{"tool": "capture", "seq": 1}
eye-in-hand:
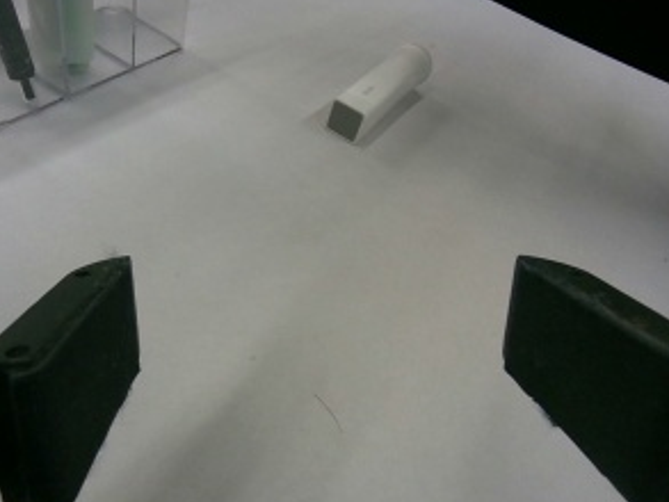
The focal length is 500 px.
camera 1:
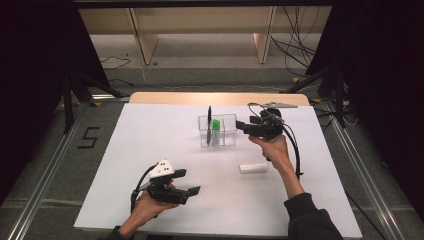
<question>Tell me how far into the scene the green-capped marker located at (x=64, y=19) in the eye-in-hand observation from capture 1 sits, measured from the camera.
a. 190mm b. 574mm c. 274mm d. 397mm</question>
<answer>a</answer>
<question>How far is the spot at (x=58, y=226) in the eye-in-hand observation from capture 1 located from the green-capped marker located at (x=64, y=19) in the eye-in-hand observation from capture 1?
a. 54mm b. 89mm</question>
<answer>b</answer>
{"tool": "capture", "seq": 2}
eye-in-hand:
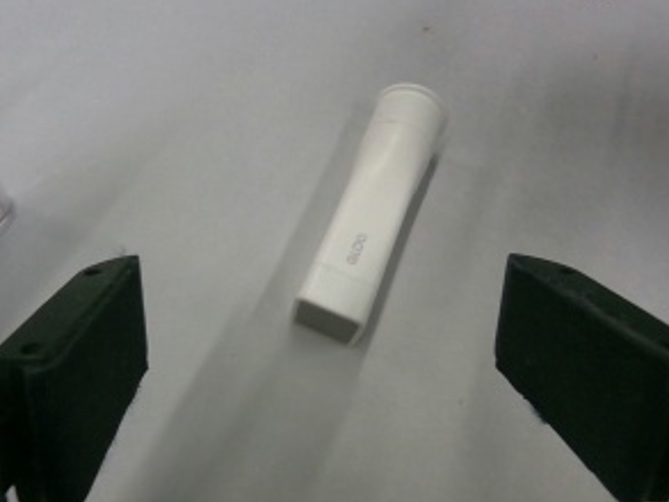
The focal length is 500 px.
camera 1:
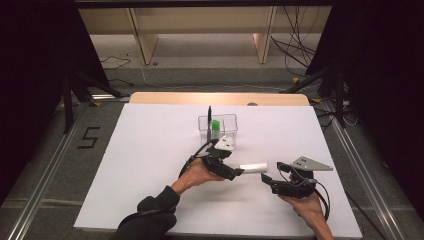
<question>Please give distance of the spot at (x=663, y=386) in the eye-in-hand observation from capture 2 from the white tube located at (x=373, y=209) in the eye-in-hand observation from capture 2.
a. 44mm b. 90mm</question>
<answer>b</answer>
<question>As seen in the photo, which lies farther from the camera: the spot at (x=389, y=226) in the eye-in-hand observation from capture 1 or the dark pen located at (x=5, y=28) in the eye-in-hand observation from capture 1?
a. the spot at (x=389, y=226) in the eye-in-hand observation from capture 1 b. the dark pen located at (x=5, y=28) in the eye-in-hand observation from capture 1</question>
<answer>a</answer>
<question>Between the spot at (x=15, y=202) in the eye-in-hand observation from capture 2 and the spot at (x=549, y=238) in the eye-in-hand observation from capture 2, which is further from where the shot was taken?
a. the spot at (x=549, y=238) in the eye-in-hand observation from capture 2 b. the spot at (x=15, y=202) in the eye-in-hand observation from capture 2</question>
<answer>a</answer>
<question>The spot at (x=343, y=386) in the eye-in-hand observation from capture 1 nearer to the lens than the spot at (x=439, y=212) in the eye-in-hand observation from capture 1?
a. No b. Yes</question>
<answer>b</answer>
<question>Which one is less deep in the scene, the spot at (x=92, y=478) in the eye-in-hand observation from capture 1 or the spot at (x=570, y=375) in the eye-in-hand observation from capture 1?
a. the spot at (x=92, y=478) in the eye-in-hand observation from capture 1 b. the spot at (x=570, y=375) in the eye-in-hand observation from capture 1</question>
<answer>b</answer>
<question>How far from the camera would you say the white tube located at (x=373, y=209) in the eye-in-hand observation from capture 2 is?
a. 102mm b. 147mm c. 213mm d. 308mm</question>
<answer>b</answer>
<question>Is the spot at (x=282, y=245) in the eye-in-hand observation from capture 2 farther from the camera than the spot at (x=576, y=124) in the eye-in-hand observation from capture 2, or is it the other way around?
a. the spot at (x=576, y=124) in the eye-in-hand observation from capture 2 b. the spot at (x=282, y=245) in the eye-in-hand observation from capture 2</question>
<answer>a</answer>
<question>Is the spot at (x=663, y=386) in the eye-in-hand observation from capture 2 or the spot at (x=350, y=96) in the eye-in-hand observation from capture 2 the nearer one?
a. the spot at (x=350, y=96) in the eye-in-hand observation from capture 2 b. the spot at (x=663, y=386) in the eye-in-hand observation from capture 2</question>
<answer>b</answer>
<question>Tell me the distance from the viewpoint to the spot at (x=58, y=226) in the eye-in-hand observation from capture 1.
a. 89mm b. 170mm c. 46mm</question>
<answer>b</answer>
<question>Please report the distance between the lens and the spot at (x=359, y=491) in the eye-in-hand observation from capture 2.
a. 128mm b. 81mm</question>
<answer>a</answer>
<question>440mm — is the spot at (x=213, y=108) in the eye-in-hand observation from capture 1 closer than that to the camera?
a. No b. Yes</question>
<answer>b</answer>
